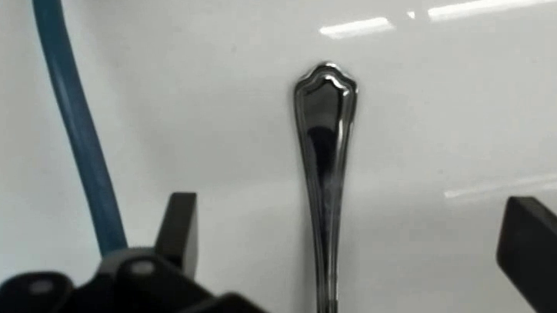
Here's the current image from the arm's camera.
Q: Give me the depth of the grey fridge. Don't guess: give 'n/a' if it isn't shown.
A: n/a
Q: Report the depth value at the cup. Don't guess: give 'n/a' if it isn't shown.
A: n/a
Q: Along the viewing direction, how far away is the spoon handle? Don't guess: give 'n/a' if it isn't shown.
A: 232 millimeters.
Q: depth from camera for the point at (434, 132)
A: 236 millimeters.
